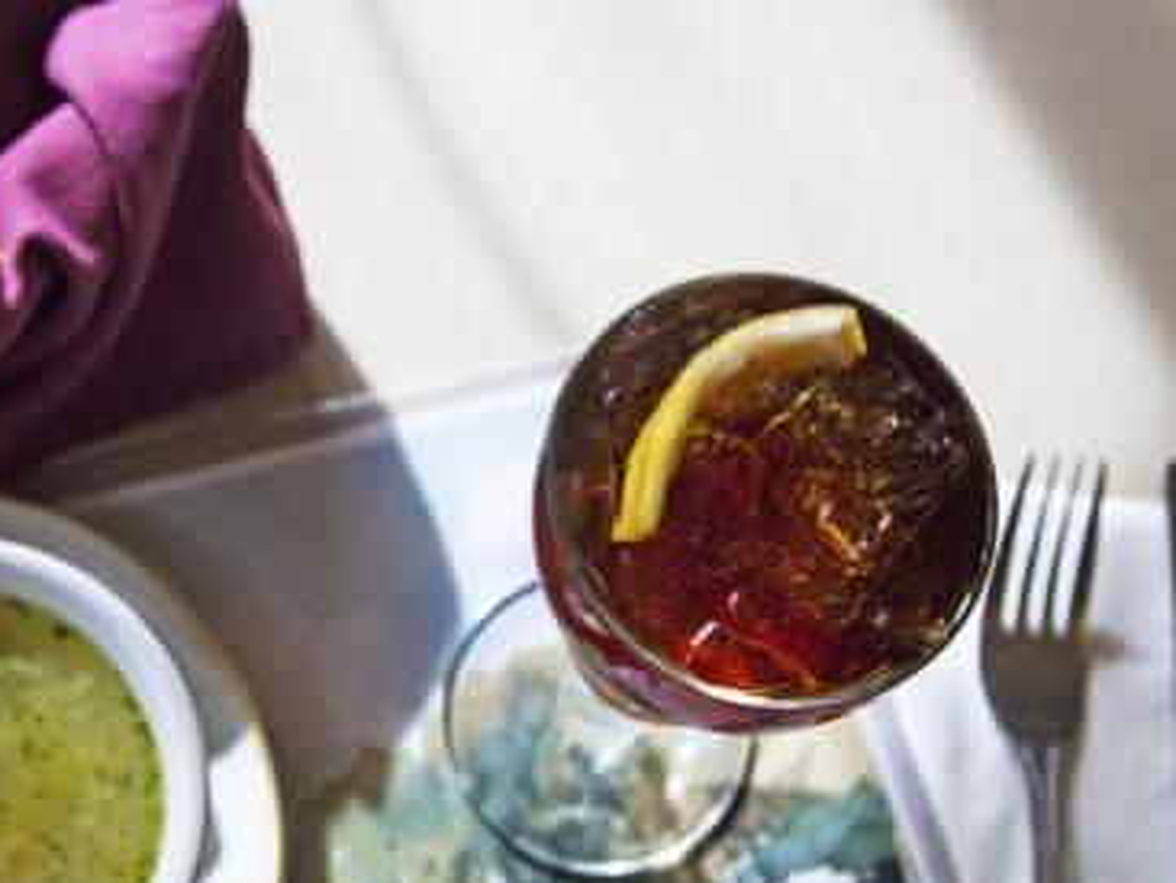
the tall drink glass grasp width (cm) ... 7.9
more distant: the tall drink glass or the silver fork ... silver fork
